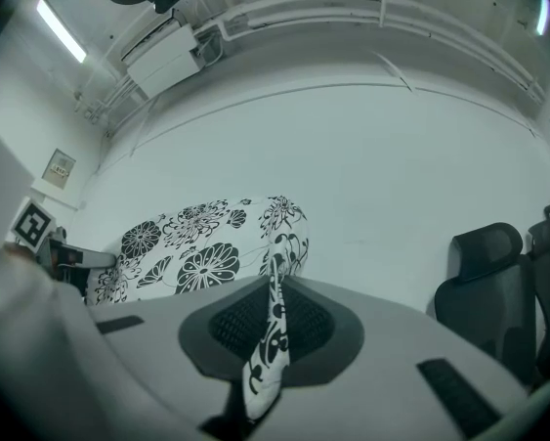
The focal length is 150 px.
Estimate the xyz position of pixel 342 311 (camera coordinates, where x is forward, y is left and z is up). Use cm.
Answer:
(6.5, -3.3, -4.6)

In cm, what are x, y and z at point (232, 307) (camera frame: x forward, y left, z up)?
(7.2, 2.3, -4.6)

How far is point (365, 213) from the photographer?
0.188 metres

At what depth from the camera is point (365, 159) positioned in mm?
206

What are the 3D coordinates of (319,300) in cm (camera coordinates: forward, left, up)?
(7.5, -2.4, -4.5)

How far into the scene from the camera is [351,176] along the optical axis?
0.206 metres

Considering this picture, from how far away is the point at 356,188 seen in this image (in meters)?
0.200

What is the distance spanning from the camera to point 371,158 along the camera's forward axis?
0.204 m

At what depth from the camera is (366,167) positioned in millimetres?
202

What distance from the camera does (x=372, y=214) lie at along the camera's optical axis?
0.185 meters

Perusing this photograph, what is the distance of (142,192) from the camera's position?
332 millimetres

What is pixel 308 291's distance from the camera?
0.085 meters
